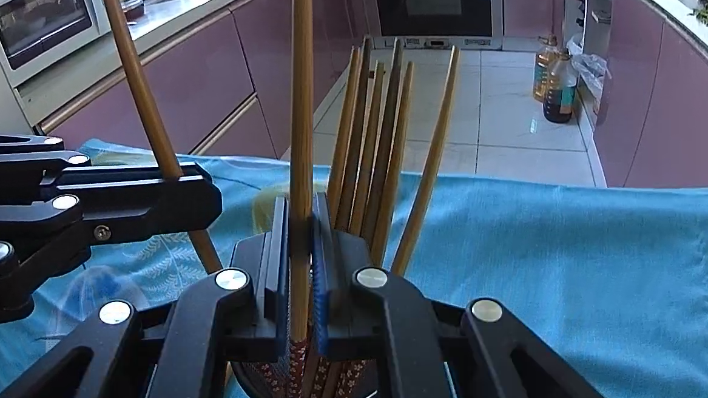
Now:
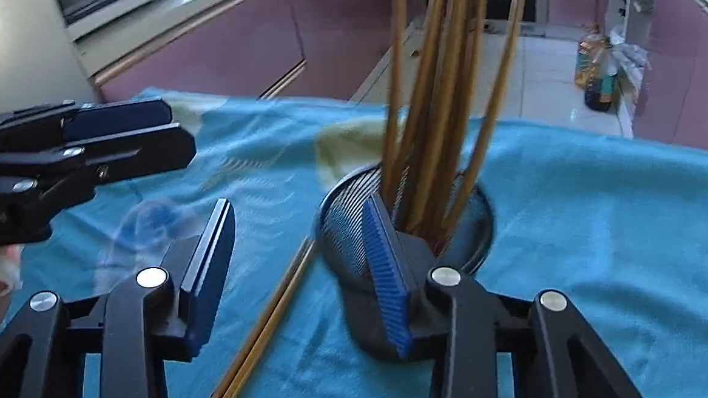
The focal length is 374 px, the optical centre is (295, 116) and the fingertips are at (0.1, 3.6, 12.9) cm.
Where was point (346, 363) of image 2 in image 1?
out of view
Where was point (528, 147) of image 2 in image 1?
[476, 206]
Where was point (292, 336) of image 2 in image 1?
out of view
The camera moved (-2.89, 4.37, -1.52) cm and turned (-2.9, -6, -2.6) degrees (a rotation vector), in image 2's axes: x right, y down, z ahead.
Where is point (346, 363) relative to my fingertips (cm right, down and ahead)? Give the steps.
Match in image 1: out of view, so can't triangulate
Depth: about 19.3 cm
Right of the camera: about 3.1 cm
Down from the camera: about 15.3 cm
From the fingertips = (right, down, depth) - fingertips = (3.1, 15.3, 19.3) - (0.1, 3.6, 12.9) = (3.0, 11.7, 6.4) cm
Between the fingers? no
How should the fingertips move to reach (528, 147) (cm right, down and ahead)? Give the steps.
Match in image 1: (476, 206)
Lens distortion: too large to triangulate
Depth: about 29.0 cm
Right of the camera: about 21.1 cm
Down from the camera: about 2.8 cm
From the fingertips = (right, down, depth) - fingertips = (21.1, 2.8, 29.0) - (0.1, 3.6, 12.9) = (21.0, -0.8, 16.1) cm
Between the fingers? no
